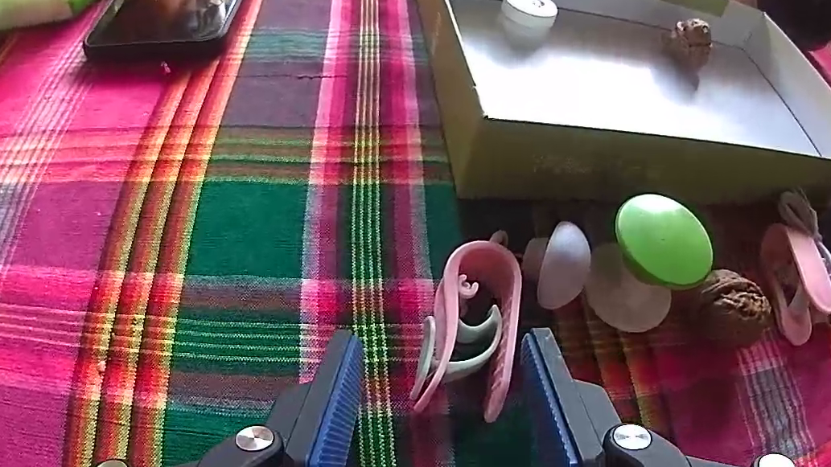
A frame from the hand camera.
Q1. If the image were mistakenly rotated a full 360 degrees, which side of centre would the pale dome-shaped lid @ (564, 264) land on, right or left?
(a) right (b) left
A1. (a) right

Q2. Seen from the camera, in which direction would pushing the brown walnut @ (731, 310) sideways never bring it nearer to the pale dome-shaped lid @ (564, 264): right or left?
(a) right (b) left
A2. (a) right

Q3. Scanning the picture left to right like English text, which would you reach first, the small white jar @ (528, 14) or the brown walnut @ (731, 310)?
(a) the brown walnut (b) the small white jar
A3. (b) the small white jar

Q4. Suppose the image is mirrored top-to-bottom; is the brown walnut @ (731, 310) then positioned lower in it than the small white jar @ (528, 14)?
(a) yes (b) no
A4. (b) no

